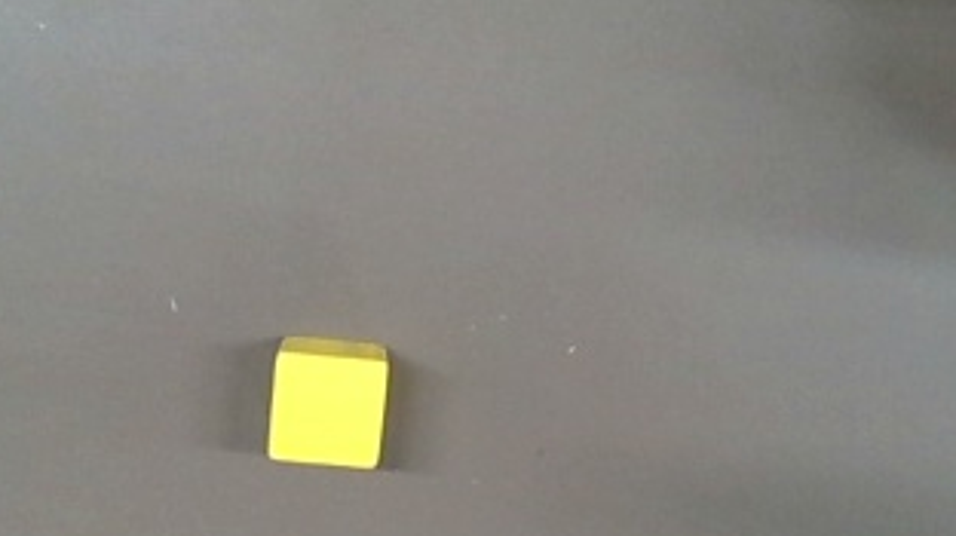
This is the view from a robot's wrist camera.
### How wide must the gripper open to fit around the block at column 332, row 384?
4.9 cm

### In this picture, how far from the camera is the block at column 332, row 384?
52.5 cm

